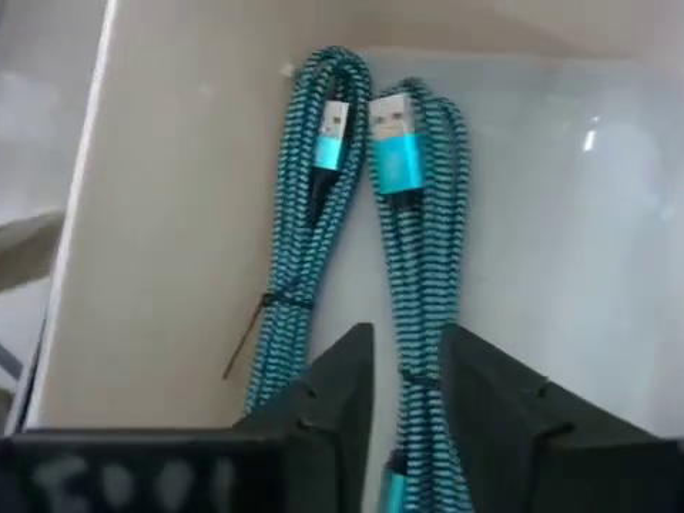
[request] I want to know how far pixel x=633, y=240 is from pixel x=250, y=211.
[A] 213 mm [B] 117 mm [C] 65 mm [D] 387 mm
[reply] B
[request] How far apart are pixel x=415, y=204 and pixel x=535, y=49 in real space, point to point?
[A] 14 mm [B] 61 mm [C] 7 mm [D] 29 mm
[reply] B
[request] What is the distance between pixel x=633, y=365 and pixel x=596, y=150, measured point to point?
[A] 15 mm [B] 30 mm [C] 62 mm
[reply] C
